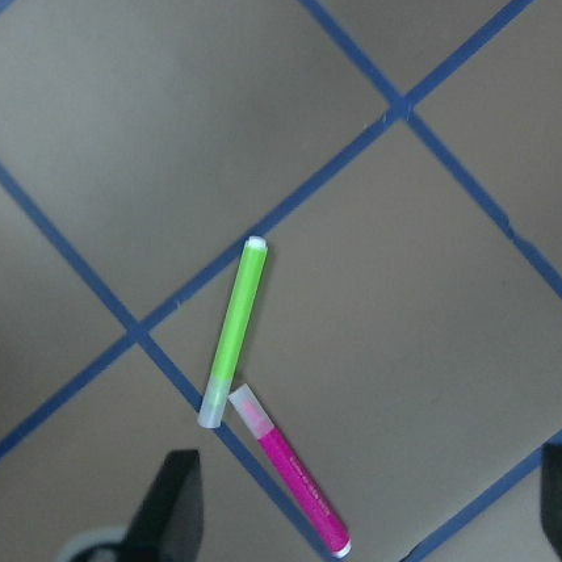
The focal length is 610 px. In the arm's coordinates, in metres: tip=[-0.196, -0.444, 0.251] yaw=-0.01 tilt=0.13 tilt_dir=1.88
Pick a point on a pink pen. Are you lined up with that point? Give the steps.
Pink pen: at (289, 466)
Spot straight below the gripper: (358, 336)
Offset right in the picture ≈ -0.049 m
Offset up in the picture ≈ -0.086 m
Picture right, in the arm's axes = (cos(yaw), sin(yaw)) = (cos(-0.01), sin(-0.01)) = (1.000, -0.010)
Picture up, in the arm's axes = (-sin(yaw), cos(yaw)) = (0.010, 1.000)
Move = offset right * picture right + offset up * picture up = -0.049 * (1.000, -0.010) + (-0.086) * (0.010, 1.000) = (-0.050, -0.086) m
Target = tip + move = (-0.196, -0.444) + (-0.050, -0.086) = (-0.246, -0.530) m
Length of the move = sqrt((-0.050)^2 + (-0.086)^2) = 0.099 m
Lined up (within 0.02 m)? 0.099 >= 0.02, so no
